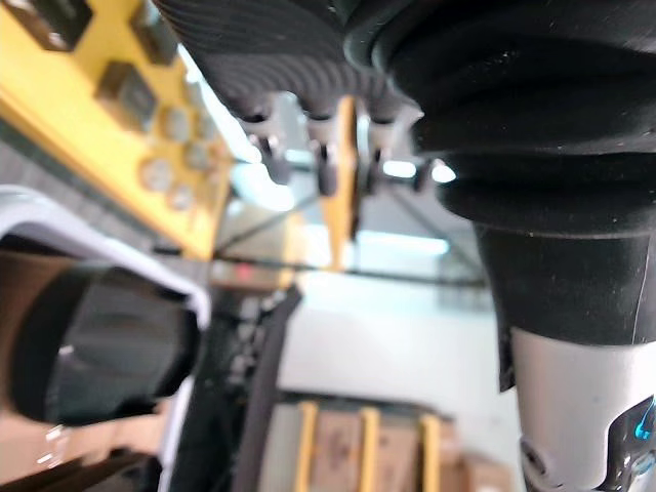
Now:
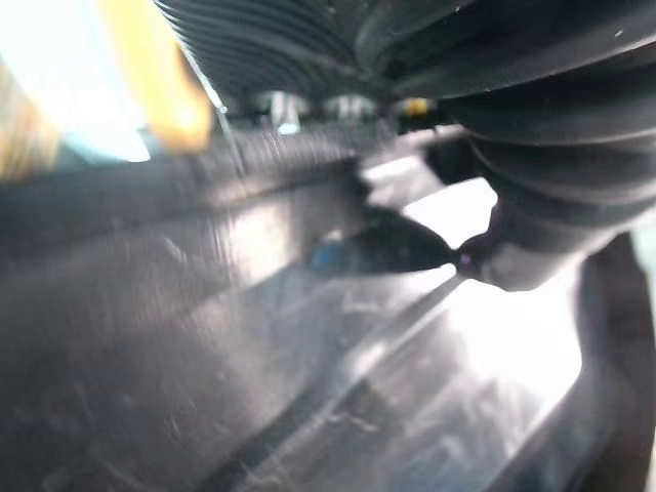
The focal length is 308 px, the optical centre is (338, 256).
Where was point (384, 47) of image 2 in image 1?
on the gripper
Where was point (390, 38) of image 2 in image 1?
on the gripper
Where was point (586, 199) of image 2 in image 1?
moved
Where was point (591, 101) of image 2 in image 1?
on the gripper
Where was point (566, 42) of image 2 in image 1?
on the gripper
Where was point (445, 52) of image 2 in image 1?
on the gripper
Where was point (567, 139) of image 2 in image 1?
on the gripper
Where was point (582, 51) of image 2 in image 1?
on the gripper
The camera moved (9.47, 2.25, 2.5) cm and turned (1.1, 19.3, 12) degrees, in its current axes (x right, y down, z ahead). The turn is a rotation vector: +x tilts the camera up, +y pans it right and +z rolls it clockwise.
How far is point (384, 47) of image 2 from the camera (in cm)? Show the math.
Same point in image 1: it moves with the camera, so can't triangulate
Depth by eye ≈ 6.0 cm
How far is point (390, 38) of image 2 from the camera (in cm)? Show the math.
Same point in image 1: it moves with the camera, so can't triangulate
Depth by eye ≈ 5.8 cm
